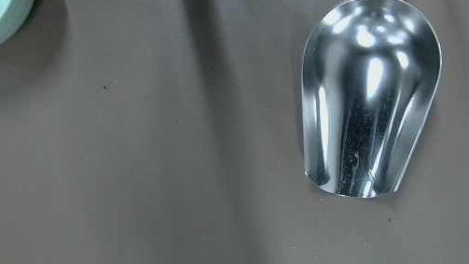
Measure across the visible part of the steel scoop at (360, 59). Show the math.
True size: about 9.5 cm
Endpoints: (303, 59), (440, 59)
Size in pixels = 440 - 303 = 137 px
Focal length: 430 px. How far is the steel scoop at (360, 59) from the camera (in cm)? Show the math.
Distance = focal length * true size / size in pixels = 430 * 9.5 / 137 = 29.8 cm
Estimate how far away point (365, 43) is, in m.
0.303
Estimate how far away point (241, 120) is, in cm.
34.4
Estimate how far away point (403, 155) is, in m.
0.314
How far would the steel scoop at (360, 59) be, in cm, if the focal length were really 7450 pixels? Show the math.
Distance = focal length * true size / size in pixels = 7450 * 9.5 / 137 = 516.6 cm
